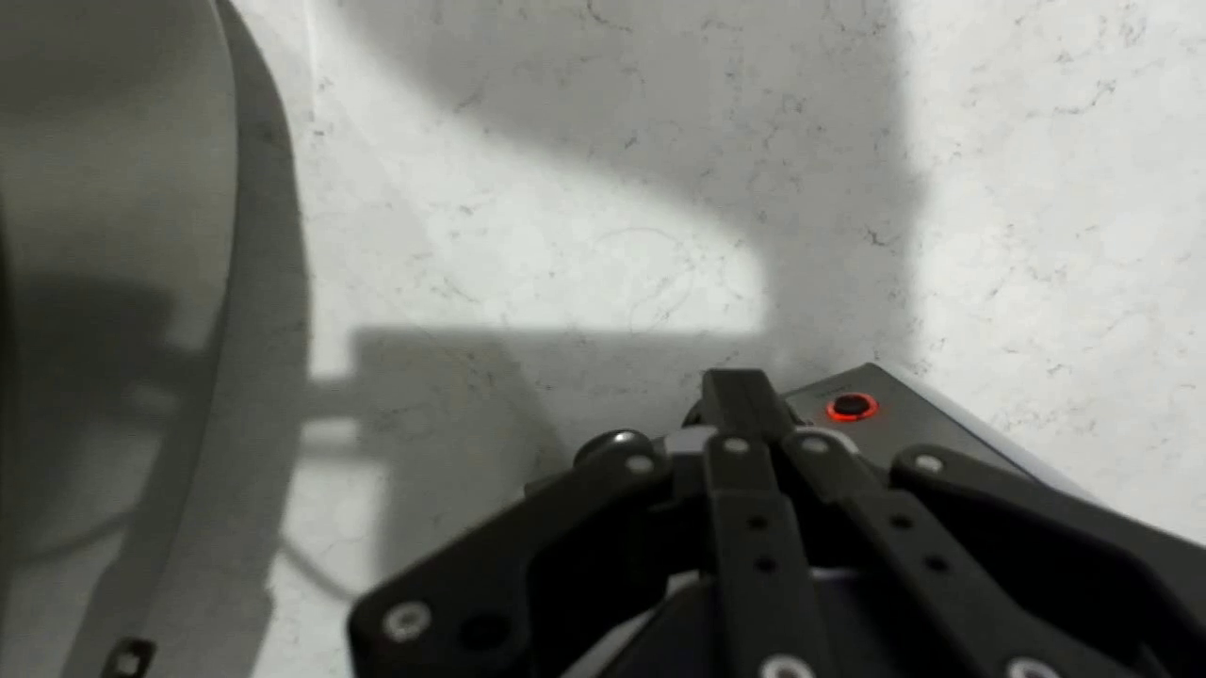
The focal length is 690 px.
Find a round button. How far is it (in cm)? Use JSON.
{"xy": [852, 406], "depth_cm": 21.8}
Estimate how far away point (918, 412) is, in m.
0.21
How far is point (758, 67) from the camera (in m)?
0.22
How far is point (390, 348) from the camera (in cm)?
23.3
